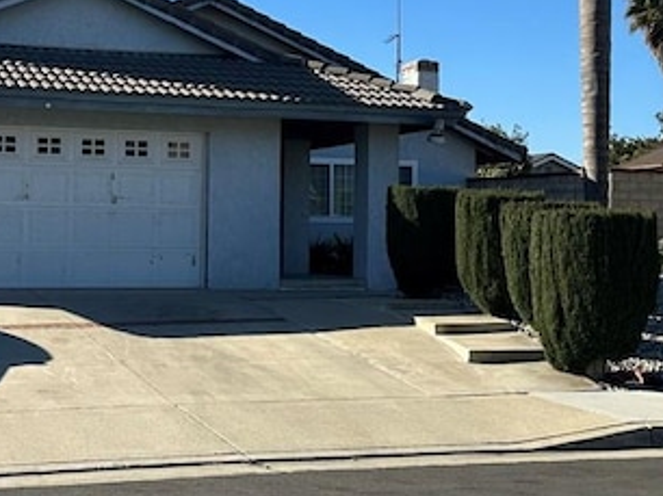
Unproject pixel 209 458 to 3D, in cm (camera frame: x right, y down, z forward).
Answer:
(-87, 149, 831)

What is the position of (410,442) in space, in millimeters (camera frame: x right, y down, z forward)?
(593, 1484, 9108)

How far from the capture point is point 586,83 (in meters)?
15.3

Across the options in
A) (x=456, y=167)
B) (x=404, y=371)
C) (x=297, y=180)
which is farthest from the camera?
(x=456, y=167)

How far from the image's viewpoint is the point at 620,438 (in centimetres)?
962

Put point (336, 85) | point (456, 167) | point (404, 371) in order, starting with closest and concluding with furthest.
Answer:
point (404, 371)
point (336, 85)
point (456, 167)

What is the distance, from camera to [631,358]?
41.0ft

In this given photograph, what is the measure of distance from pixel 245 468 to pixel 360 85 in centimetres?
1040

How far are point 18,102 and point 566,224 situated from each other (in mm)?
7170

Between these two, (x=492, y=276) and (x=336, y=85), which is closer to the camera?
(x=492, y=276)

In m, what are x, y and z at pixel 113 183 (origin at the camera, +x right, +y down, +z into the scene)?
(-3.02, -0.90, 16.04)

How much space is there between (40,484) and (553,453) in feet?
13.0

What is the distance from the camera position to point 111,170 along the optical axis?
16.0 meters

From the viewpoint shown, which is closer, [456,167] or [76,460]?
[76,460]

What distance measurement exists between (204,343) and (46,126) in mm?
4830

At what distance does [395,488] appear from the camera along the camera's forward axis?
25.1 feet

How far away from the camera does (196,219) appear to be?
54.3ft

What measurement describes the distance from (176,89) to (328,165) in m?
8.06

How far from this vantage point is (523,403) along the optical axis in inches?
421

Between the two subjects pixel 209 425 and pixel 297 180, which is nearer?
pixel 209 425

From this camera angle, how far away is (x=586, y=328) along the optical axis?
37.6 feet

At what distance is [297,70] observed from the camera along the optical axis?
58.6 feet

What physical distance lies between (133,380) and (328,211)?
504 inches
